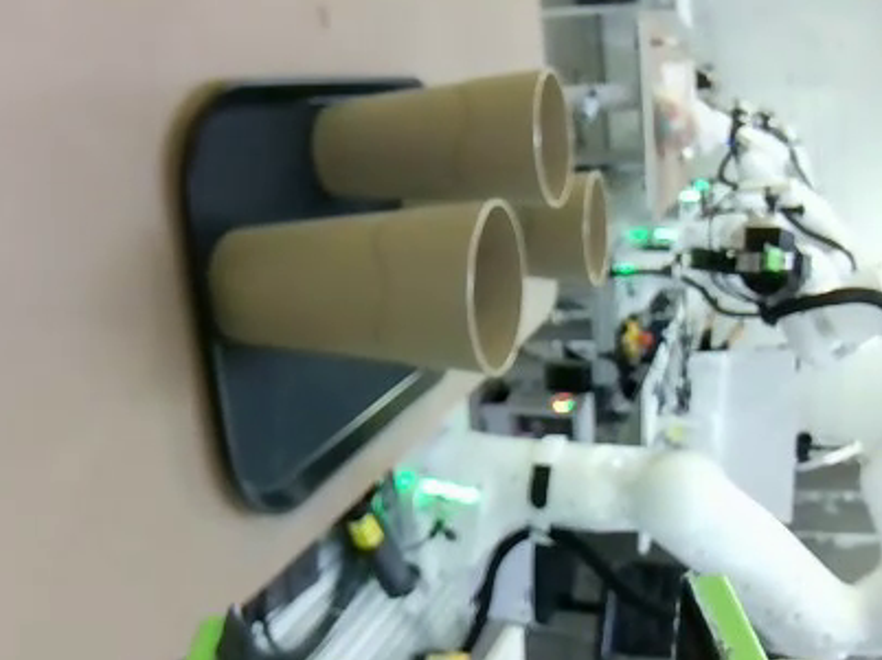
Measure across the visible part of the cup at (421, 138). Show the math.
Physical span ≈ 17.2 cm
Endpoints: (312, 138), (571, 138)
Span in the image = 571 - 312 = 259 px
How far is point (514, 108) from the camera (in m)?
0.451
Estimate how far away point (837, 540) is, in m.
4.420
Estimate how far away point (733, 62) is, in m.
4.572
